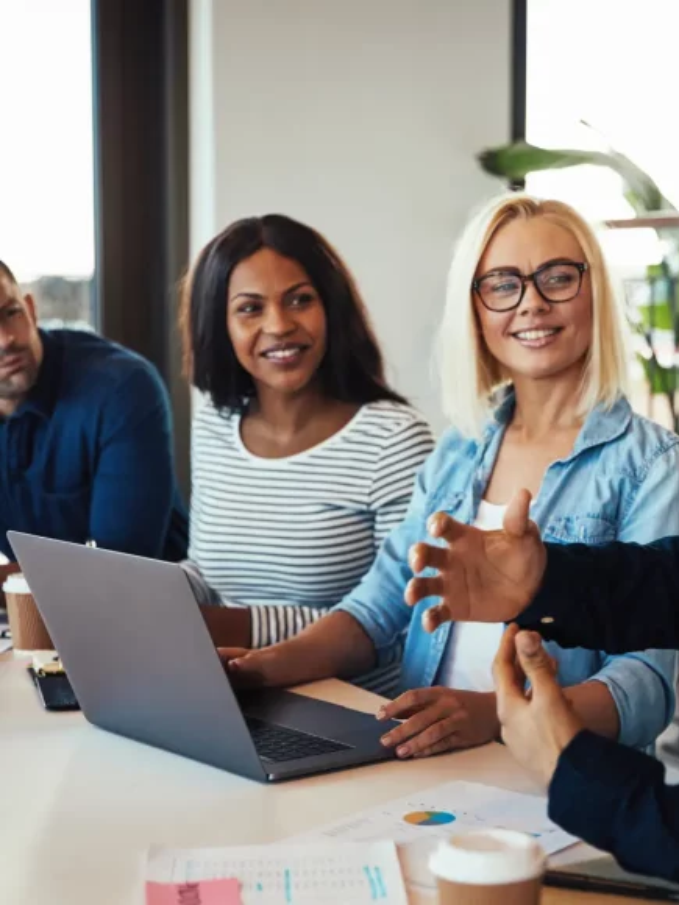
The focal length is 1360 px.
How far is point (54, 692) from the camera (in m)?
1.857
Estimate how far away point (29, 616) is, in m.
2.125
